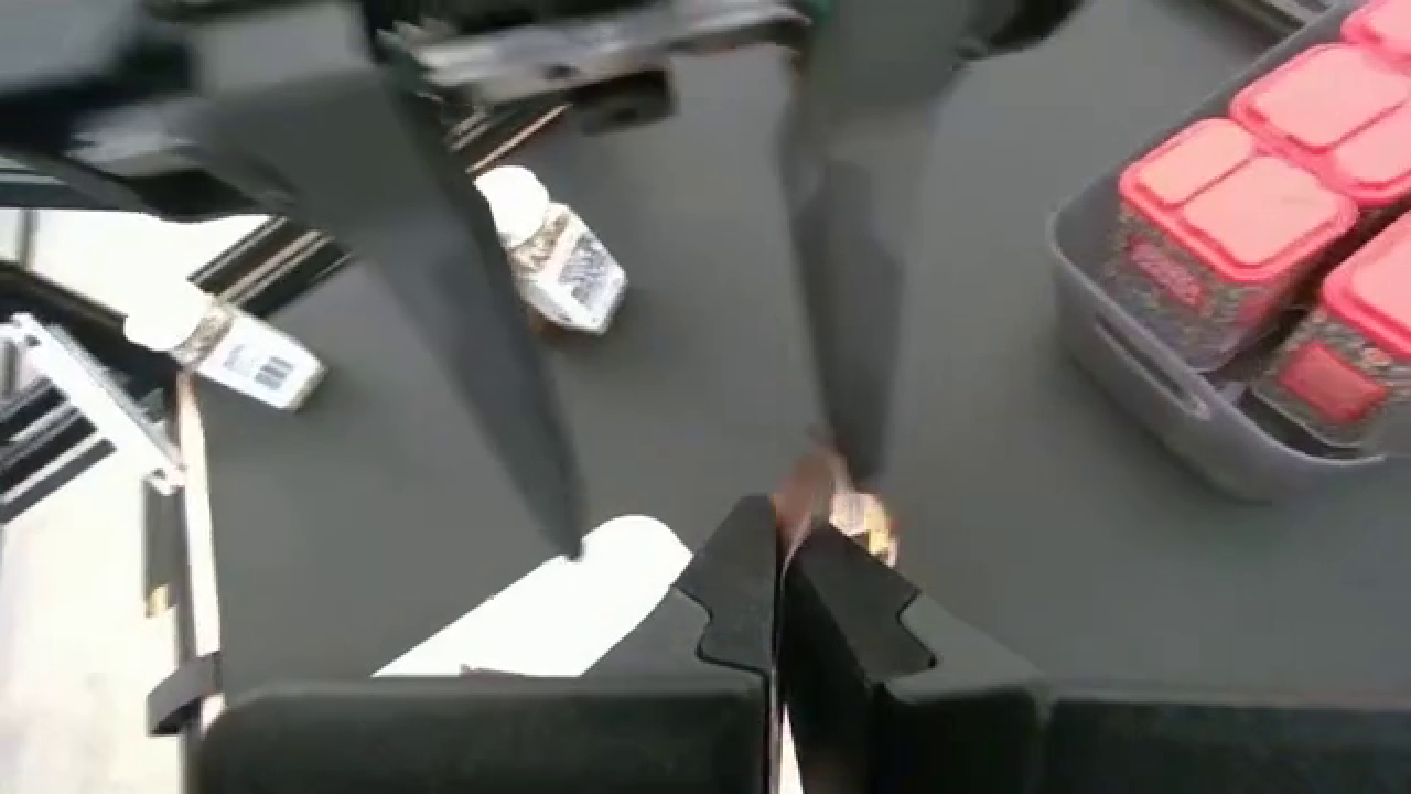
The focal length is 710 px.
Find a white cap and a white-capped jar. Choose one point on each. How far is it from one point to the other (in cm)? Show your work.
White cap: pixel (512, 188), depth ~ 36.4 cm
White-capped jar: pixel (569, 276), depth ~ 39.6 cm
Difference across the image ~ 4.6 cm
Depth difference = 39.6 - 36.4 = 3.2 cm
Straight-line distance = sqrt(difference across the image**2 + depth difference**2) = sqrt(4.6**2 + 3.2**2) = 5.6 cm
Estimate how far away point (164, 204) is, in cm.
12.6
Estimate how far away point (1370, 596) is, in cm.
27.0
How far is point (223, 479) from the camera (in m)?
0.511
